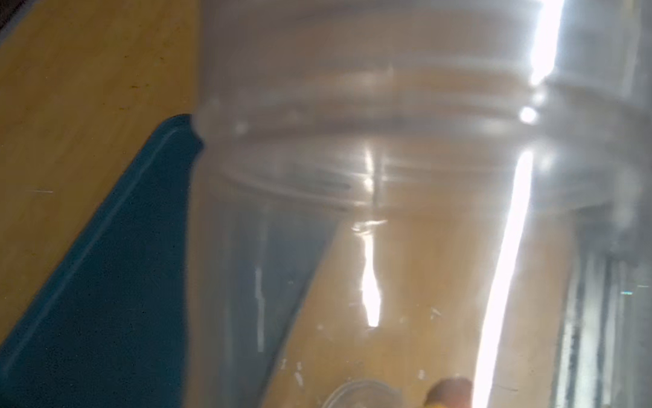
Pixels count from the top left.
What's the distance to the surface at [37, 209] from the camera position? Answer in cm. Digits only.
45.8
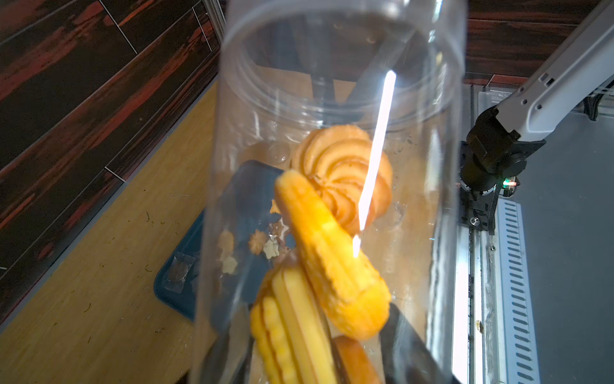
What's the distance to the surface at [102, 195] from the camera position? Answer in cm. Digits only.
48.6
